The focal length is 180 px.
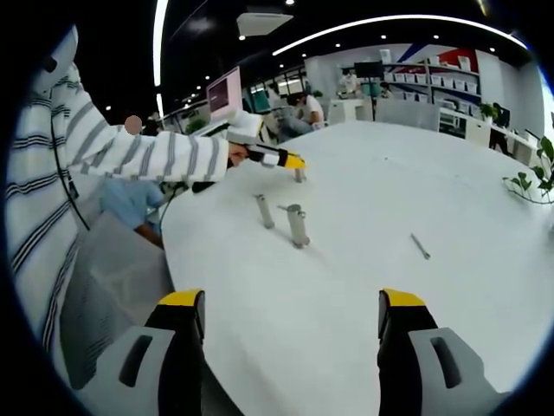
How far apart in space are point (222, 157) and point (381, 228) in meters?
0.331

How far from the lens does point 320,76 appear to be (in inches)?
173.30

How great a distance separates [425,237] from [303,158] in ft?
1.468

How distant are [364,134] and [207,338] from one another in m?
0.856

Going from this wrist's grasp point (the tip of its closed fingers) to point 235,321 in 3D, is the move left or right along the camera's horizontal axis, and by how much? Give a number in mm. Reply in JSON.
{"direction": "left", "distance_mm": 65}

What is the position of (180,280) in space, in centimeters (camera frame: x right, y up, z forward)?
(-17.5, -11.4, 25.1)

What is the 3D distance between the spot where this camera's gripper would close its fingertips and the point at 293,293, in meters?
0.088

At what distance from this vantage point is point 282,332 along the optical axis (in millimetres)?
165

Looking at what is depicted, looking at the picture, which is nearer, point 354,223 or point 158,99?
point 354,223

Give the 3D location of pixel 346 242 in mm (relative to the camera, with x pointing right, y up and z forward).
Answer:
(87, -45, 253)

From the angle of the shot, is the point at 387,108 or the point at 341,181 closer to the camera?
the point at 341,181

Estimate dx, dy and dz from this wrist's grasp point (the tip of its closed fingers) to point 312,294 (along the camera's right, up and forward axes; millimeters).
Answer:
(27, -35, 73)

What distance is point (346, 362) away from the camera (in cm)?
12.2

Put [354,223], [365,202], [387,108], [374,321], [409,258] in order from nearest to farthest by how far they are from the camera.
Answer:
[374,321], [409,258], [354,223], [365,202], [387,108]

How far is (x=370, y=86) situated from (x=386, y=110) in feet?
9.748

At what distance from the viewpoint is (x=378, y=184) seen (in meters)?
0.361

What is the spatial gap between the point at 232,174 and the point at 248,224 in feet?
1.042

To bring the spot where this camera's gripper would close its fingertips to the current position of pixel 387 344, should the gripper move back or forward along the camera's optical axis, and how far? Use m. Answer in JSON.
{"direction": "back", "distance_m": 0.063}

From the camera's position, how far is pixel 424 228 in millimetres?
230

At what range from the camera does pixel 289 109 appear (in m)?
2.153

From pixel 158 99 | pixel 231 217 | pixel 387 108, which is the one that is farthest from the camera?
pixel 158 99

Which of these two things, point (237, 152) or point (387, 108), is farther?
point (387, 108)

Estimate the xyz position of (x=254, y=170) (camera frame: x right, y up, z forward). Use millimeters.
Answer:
(-102, 134, 582)

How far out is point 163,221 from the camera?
438mm

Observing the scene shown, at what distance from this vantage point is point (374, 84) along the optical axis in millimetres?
2836

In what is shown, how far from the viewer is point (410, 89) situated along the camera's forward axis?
3.136 metres

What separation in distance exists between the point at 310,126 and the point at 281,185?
1990 millimetres
